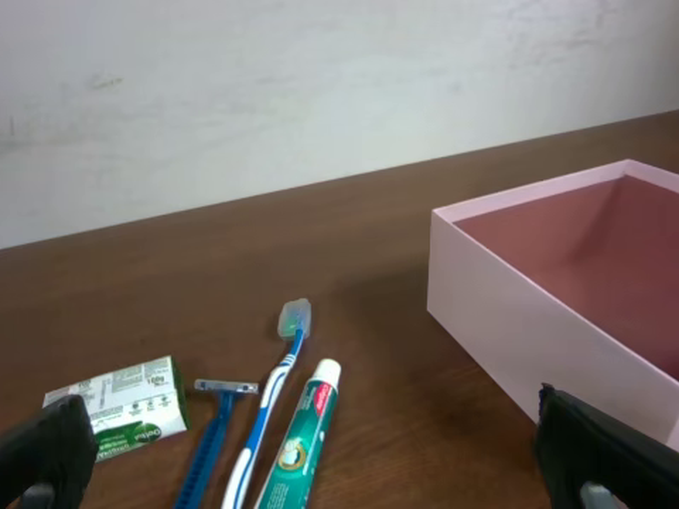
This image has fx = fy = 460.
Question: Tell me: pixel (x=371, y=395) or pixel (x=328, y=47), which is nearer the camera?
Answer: I'd say pixel (x=371, y=395).

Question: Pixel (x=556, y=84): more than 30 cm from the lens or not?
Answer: yes

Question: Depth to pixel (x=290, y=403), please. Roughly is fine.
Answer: The camera is 31 cm from pixel (x=290, y=403).

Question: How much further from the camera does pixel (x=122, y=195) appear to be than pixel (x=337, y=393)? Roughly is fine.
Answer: 25 cm, approximately.

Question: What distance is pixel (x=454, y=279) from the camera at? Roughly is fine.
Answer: Depth: 33 cm.

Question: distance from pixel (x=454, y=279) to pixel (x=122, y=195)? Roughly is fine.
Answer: I get 43 cm.

